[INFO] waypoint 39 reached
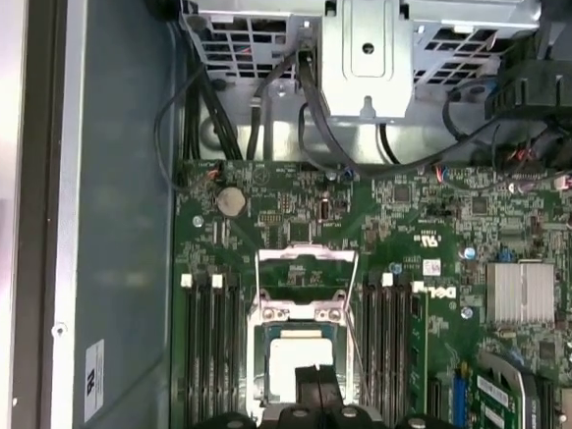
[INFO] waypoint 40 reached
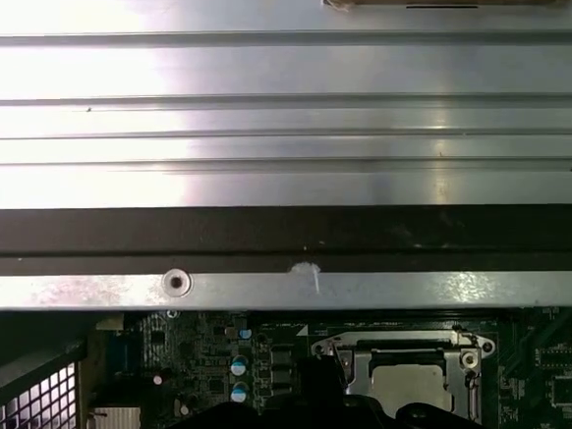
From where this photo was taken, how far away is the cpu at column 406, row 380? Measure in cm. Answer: 20.6
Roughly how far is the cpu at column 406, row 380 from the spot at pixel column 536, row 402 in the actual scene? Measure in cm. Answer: 7.8
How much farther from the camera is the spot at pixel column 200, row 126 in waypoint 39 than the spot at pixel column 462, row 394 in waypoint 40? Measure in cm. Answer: 9.1
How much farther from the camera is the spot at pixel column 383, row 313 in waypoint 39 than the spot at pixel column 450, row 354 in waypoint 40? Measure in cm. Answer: 6.5
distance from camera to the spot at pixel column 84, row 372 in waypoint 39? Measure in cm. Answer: 15.4
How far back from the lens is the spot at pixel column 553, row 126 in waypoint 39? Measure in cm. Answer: 23.2
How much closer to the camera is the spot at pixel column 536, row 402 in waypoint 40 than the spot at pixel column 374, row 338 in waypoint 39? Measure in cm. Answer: 6.1
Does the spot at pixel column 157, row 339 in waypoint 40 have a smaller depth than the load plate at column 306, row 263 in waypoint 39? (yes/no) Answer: yes
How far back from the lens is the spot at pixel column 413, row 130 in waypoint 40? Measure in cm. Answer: 25.0
